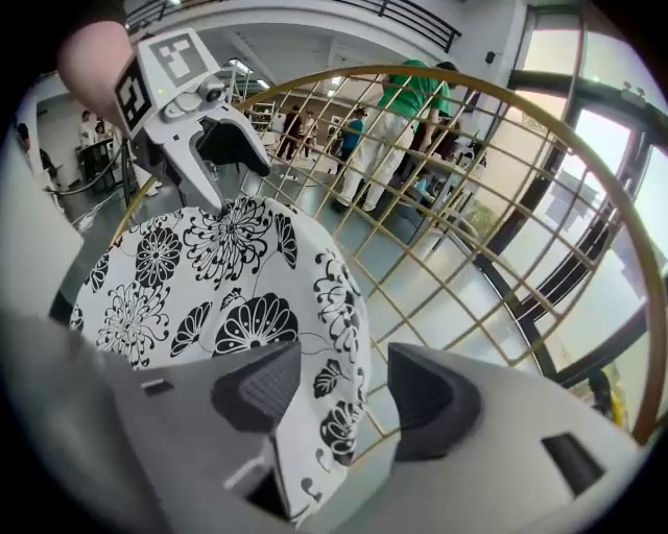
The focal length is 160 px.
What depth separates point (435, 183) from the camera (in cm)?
126.7

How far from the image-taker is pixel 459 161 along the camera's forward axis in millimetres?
1094

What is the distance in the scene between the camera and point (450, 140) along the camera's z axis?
1.368m

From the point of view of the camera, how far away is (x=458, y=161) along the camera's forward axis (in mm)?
1100

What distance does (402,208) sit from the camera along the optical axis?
1.775m

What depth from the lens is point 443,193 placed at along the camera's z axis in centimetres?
101.2
